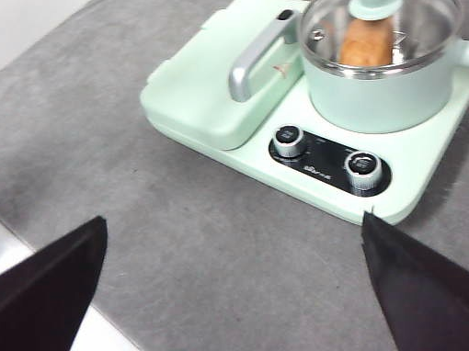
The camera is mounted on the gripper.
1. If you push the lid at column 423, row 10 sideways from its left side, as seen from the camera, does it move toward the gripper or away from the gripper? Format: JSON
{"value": "away from the gripper"}
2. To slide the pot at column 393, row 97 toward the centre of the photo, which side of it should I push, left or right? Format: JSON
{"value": "right"}
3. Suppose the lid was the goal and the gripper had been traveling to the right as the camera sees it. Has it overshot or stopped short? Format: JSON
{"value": "stopped short"}
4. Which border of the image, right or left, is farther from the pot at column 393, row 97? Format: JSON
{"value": "left"}
